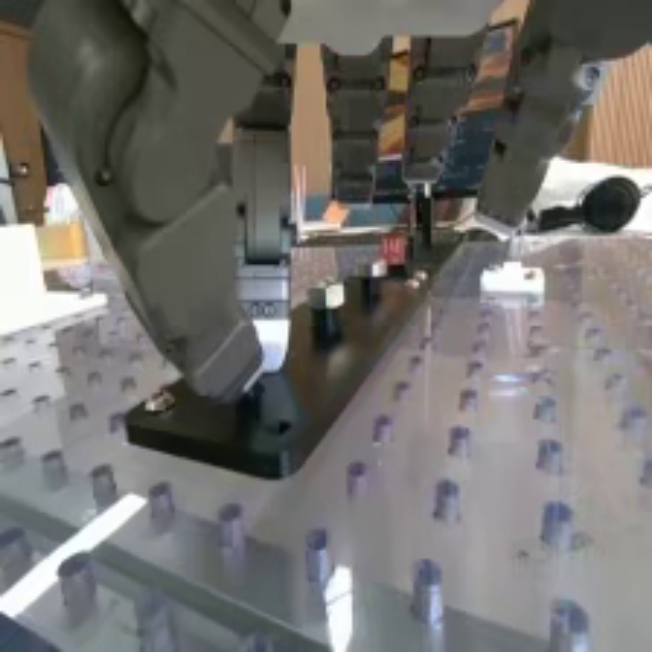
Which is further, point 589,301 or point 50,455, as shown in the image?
point 589,301

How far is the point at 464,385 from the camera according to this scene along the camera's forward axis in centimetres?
15.3

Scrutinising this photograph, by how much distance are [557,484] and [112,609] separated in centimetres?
10.5

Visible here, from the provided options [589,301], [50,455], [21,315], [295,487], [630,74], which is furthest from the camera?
[630,74]

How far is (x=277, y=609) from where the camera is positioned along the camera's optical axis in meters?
0.077

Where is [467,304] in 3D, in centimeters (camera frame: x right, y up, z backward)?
(8.5, 1.0, -24.7)

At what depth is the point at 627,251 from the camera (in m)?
0.349

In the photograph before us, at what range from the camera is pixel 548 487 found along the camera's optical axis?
100mm

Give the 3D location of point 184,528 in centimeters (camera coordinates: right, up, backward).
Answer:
(-3.6, -3.8, -9.9)

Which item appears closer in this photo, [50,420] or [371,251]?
[50,420]

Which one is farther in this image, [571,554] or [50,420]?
[50,420]

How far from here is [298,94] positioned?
9.531 ft

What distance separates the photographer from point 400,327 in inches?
8.23

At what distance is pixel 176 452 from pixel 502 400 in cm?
11.1

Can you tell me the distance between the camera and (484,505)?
9.7 centimetres

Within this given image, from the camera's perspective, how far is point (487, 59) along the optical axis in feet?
3.313

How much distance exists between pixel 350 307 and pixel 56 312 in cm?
24.5

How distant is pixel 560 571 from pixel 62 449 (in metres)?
0.150

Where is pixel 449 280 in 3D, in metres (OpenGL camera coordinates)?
(0.092, 0.025, -0.308)

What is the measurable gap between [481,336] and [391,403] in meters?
0.075

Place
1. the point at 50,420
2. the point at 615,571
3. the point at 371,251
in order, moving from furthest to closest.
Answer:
1. the point at 371,251
2. the point at 50,420
3. the point at 615,571

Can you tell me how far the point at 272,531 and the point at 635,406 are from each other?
0.394 feet

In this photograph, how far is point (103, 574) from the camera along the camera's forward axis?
0.289 feet
